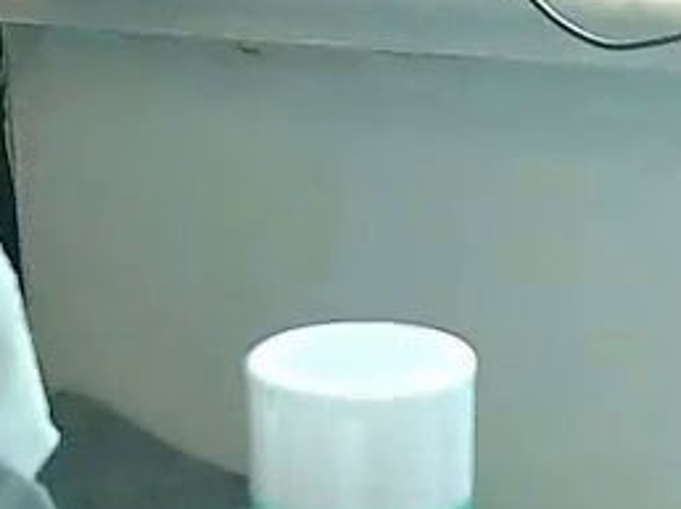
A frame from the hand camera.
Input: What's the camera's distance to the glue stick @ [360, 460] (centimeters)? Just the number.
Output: 10.7
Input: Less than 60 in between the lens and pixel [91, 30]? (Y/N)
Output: Y
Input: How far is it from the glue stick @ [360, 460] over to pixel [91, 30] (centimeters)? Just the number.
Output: 59.7
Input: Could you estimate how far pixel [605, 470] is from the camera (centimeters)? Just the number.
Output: 50.7
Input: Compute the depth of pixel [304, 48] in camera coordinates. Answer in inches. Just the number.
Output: 22.5
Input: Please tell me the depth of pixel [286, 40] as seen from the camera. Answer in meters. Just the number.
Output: 0.549
